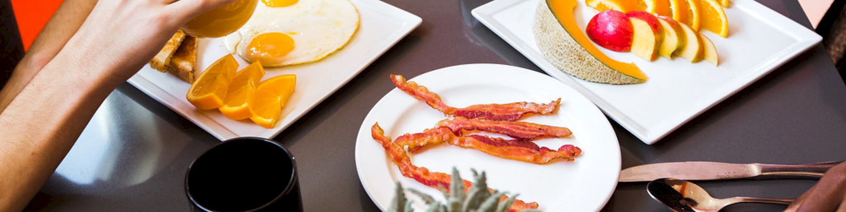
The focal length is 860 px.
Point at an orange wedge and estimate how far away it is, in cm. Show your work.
Pixel: (242, 91)
Edge pixels: (229, 118), (257, 62)
Size in pixels = √((257 − 229)² + (118 − 62)²) = 63 px
Physical size ≈ 5.8 cm
Depth = focal length × physical size ÷ size in pixels = 860 × 5.8 ÷ 63 = 79.2 cm
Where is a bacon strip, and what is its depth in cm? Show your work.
Pixel: (490, 145)
Edge pixels: (398, 136), (578, 155)
Size in pixels = √((578 − 398)² + (155 − 136)²) = 181 px
Physical size ≈ 15.9 cm
Depth = focal length × physical size ÷ size in pixels = 860 × 15.9 ÷ 181 = 75.5 cm
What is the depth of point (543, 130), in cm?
77.7
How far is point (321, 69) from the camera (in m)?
0.864
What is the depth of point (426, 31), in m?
0.933
